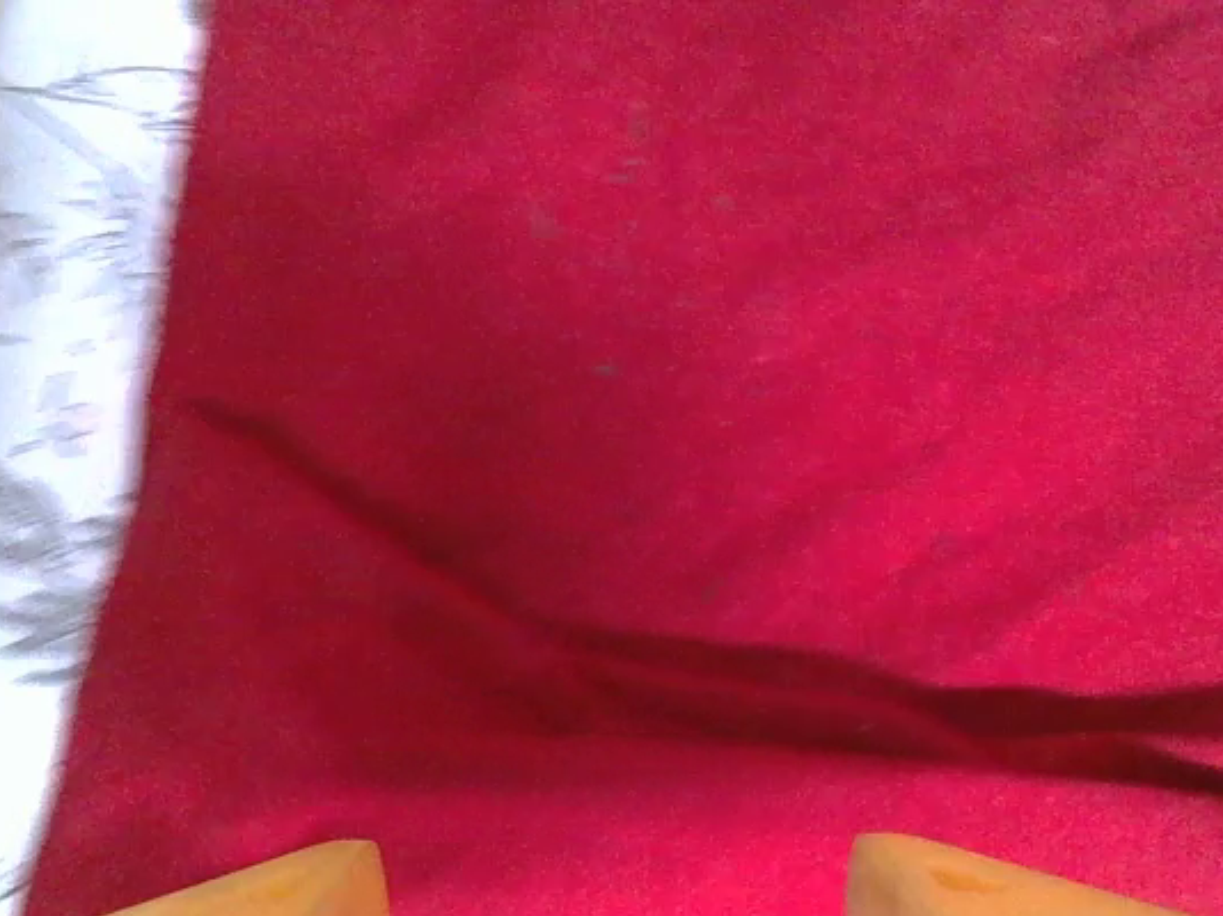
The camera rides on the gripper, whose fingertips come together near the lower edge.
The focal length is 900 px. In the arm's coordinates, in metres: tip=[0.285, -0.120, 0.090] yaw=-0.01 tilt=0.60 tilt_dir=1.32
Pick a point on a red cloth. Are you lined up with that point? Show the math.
Red cloth: at (731, 436)
Where the gripper would land, going straight down: (550, 788)
Error right in the image: about 0.037 m
Error up in the image: about 0.067 m
Image right, in the arm's axes = (cos(yaw), sin(yaw)) = (cos(-0.01), sin(-0.01)) = (1.000, -0.010)
Image up, in the arm's axes = (-sin(yaw), cos(yaw)) = (0.010, 1.000)
Move = error right * image right + error up * image up = 0.037 * (1.000, -0.010) + 0.067 * (0.010, 1.000) = (0.038, 0.067) m
Goal = tip + move = (0.285, -0.120) + (0.038, 0.067) = (0.323, -0.053) m
Length of the move = sqrt(0.038^2 + 0.067^2) = 0.077 m
Lined up (within 0.02 m)? 0.077 >= 0.02, so no
